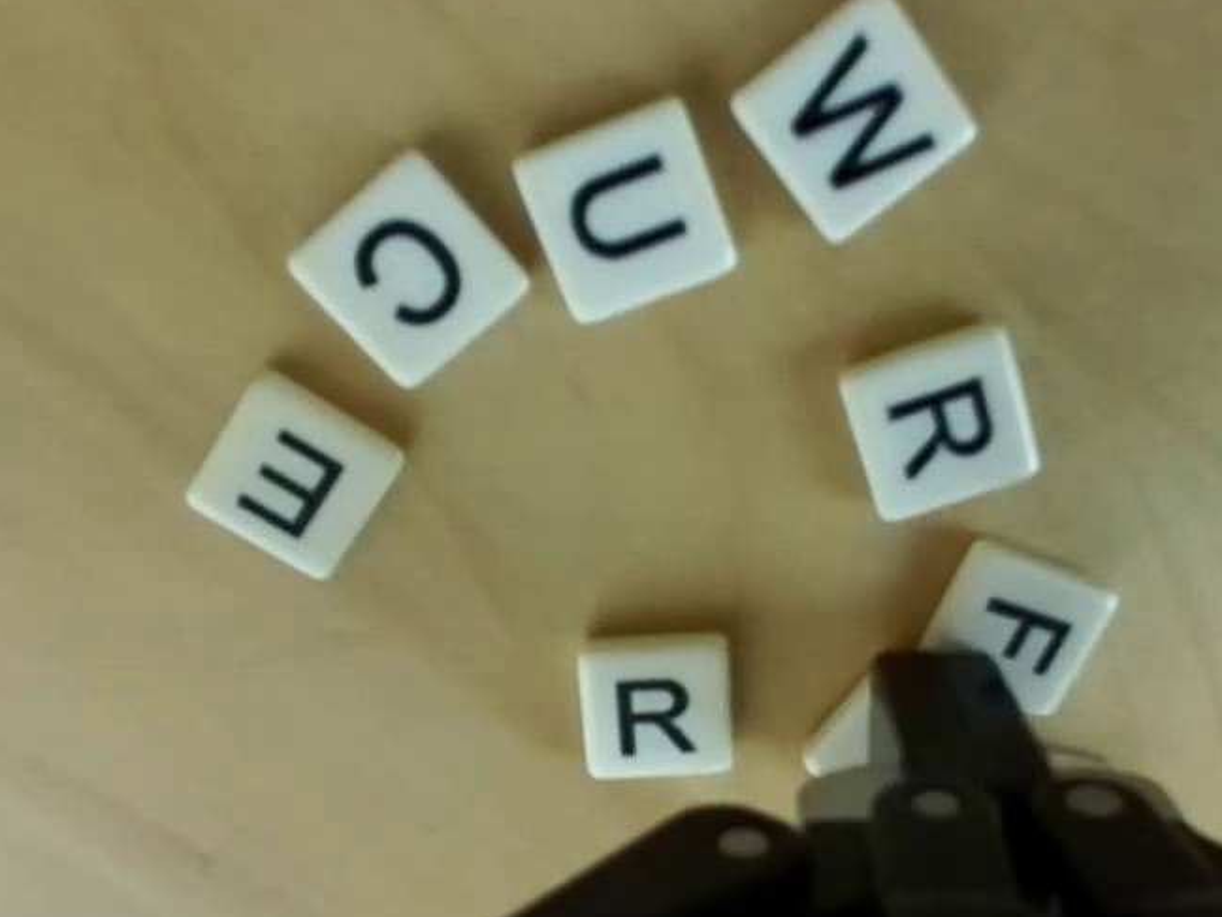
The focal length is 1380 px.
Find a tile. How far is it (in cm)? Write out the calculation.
Location: (614, 187)
Opposite edges: (593, 126), (660, 298)
Size in the image = sqrt((660 - 593)^2 + (298 - 126)^2) = 185 px
True size: about 1.9 cm
Distance = focal length * true size / size in the image = 1380 * 1.9 / 185 = 14.2 cm
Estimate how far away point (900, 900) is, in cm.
10.6
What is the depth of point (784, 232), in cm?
14.9
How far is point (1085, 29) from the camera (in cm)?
14.1
